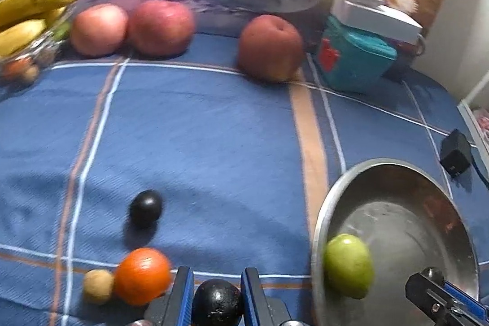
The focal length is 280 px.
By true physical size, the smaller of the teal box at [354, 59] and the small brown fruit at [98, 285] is the small brown fruit.
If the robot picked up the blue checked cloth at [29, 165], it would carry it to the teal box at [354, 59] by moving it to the right in the frame.
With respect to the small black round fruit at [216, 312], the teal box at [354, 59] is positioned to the right in the frame.
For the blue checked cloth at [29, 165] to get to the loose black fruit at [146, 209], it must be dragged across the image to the right.
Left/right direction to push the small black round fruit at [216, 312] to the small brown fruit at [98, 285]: left.
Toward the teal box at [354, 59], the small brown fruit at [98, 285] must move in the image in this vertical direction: up.
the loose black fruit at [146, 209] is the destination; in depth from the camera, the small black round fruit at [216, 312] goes farther
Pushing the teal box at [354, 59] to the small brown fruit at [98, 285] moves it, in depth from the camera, closer
